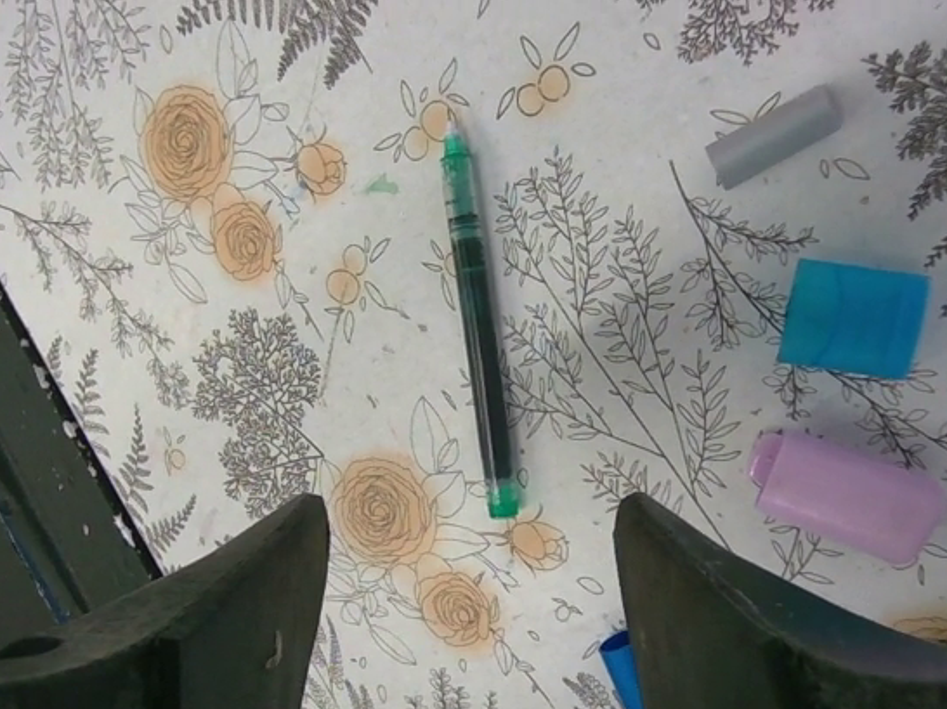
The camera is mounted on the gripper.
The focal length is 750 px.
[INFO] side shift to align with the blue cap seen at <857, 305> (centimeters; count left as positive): -9.4
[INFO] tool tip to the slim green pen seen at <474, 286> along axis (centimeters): 9.2
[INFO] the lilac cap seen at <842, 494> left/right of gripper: right
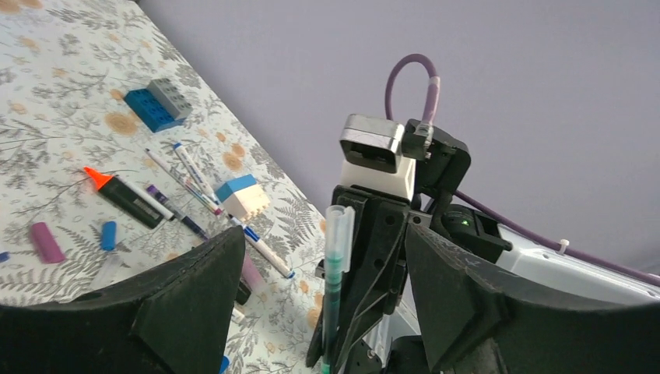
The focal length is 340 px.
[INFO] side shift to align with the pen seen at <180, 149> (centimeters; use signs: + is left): +22.7
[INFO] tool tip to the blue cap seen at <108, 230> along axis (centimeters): 11.5
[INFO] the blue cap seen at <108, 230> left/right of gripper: left
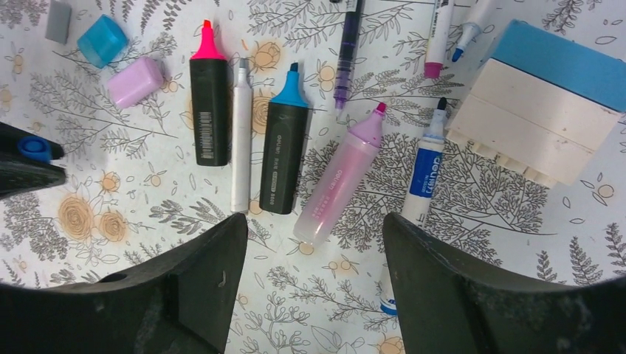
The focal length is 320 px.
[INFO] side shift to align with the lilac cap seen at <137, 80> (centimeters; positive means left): +12.7
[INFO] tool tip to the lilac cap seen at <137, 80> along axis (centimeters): 11.9
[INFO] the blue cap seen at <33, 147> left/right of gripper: left
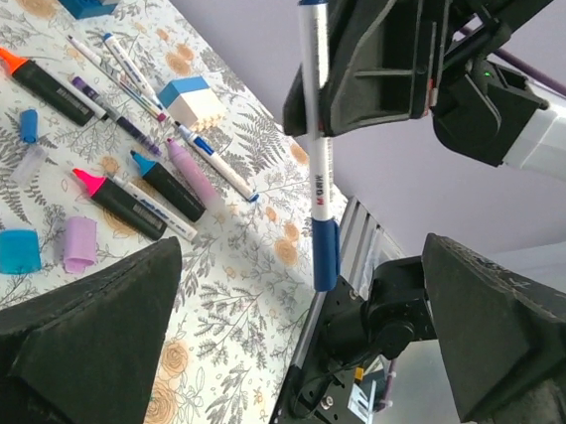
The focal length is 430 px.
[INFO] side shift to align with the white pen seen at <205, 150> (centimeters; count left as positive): +12.6
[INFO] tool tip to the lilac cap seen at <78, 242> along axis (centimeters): 10.6
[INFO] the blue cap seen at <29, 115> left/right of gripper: left
